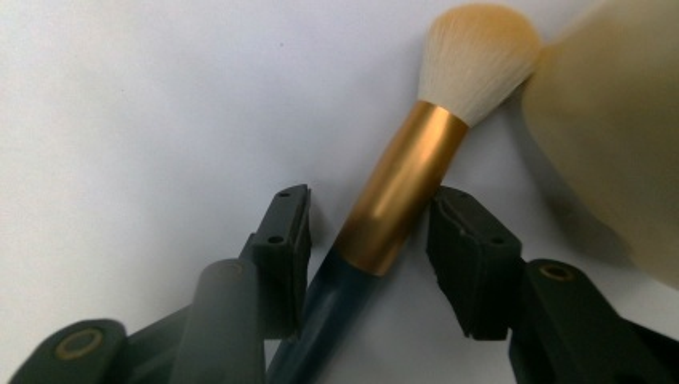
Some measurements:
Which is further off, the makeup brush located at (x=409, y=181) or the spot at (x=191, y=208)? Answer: The spot at (x=191, y=208).
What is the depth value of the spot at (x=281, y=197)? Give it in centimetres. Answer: Roughly 8.5 cm.
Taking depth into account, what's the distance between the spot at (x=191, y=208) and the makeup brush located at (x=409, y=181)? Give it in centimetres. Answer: Roughly 6.8 cm.
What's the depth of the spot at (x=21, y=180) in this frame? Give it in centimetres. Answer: Roughly 11.0 cm.
